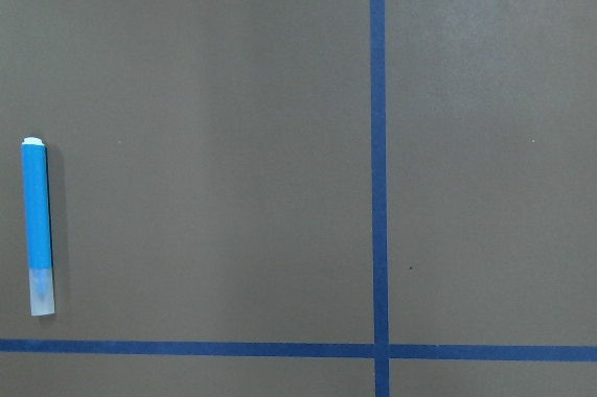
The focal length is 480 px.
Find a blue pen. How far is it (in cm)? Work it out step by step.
Position in the image: (36, 185)
Endpoints: (33, 137), (42, 315)
Size in the image = sqrt((42 - 33)^2 + (315 - 137)^2) = 178 px
Actual size: about 13.5 cm
Distance from the camera = focal length * actual size / size in the image = 480 * 13.5 / 178 = 36.4 cm
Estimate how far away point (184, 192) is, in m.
0.36
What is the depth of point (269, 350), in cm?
34.8
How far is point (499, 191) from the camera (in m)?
0.32
